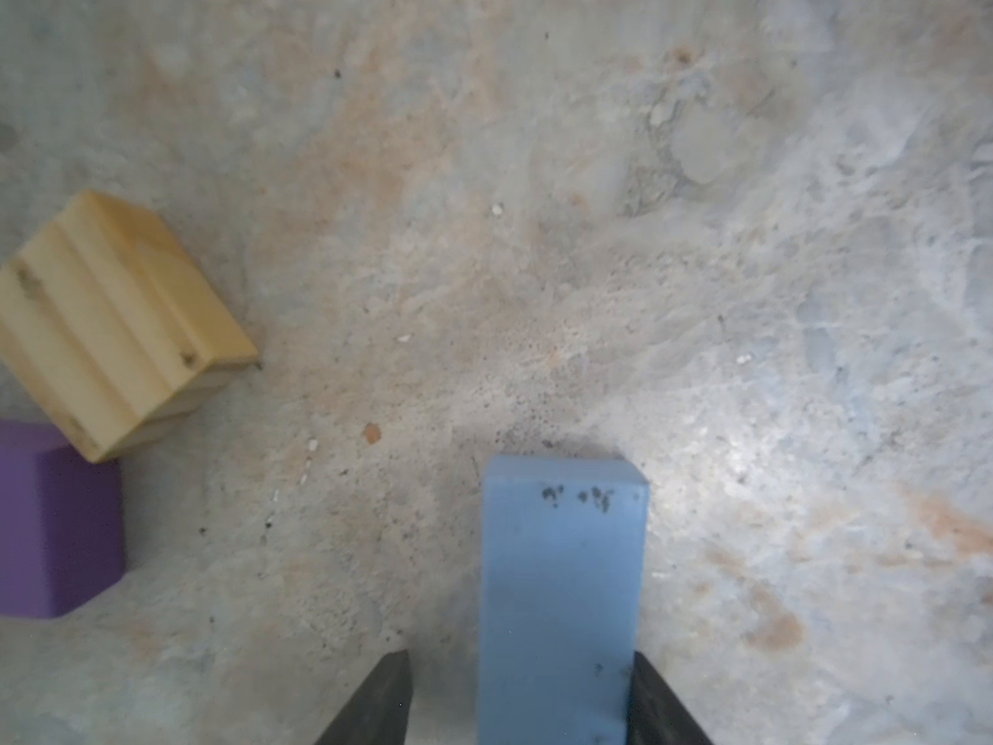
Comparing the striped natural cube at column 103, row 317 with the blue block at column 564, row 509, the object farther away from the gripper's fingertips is the striped natural cube.
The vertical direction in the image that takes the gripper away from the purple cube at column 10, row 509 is down.
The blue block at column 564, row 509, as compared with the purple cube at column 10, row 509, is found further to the right in the image.
